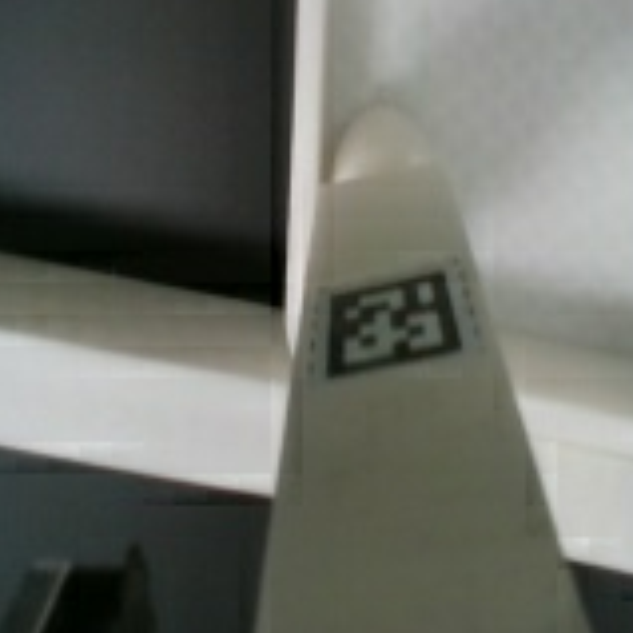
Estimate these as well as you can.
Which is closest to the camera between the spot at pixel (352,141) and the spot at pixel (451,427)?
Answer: the spot at pixel (451,427)
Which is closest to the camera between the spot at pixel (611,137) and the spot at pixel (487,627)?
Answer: the spot at pixel (487,627)
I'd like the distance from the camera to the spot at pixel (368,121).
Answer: 17.9 cm
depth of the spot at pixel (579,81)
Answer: 17.7 cm
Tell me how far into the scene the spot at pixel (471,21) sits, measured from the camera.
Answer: 17.6 cm
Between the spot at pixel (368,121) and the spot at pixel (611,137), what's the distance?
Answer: 7.2 cm
